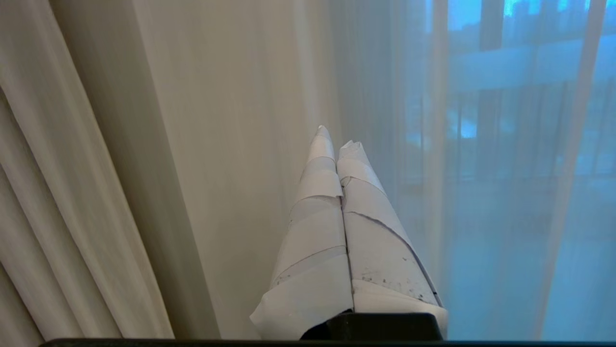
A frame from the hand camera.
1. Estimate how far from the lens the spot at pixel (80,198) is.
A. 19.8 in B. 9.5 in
A
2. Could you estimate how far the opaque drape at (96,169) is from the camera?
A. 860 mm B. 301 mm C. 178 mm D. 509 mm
D
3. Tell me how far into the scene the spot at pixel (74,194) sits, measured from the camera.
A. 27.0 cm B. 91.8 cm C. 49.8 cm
C
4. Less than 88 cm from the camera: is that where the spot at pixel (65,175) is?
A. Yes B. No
A
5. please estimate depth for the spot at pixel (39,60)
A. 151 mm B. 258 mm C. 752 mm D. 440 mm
D
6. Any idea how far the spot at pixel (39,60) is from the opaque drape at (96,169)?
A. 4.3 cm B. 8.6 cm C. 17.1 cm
C
